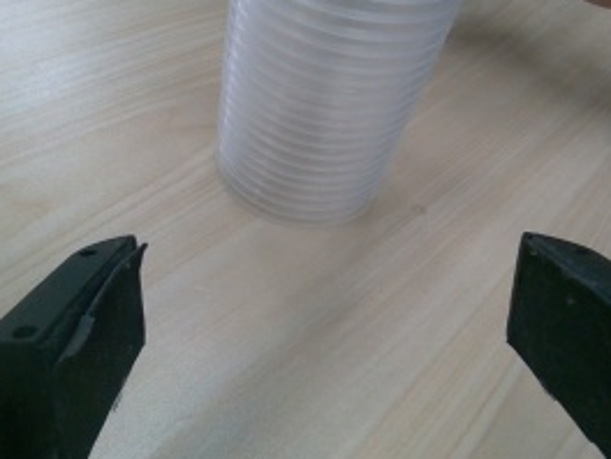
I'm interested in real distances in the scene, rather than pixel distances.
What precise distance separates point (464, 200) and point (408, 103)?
2.93 inches

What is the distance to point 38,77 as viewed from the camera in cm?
21.8

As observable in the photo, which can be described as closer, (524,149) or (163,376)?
(163,376)

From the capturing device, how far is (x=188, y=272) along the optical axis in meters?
0.173

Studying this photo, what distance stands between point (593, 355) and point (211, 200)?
0.477ft

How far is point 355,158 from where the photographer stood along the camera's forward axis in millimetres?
176

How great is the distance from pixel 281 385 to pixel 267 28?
10.7 cm

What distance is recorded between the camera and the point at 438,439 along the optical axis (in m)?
0.156

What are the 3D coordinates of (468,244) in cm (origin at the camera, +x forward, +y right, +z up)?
(21.1, 6.7, -0.6)

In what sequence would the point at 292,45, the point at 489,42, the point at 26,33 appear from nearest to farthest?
the point at 292,45 → the point at 26,33 → the point at 489,42

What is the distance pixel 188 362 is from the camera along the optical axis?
0.501ft

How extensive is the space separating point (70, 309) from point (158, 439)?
0.083 metres

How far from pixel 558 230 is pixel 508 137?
6.0 centimetres

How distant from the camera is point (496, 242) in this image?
21.5 centimetres

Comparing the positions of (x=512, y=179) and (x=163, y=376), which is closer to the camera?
(x=163, y=376)

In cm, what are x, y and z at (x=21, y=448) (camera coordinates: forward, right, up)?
(6.4, -3.7, -2.9)

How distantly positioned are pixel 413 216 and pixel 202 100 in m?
0.109

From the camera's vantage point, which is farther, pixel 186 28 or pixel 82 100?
pixel 186 28

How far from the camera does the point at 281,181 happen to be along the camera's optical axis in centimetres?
18.1

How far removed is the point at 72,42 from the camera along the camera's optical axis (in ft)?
0.779

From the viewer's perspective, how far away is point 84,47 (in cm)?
23.8

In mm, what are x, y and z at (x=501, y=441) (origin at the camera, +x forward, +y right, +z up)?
(160, 61, -67)

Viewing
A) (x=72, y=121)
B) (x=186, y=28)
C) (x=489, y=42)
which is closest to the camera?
(x=72, y=121)
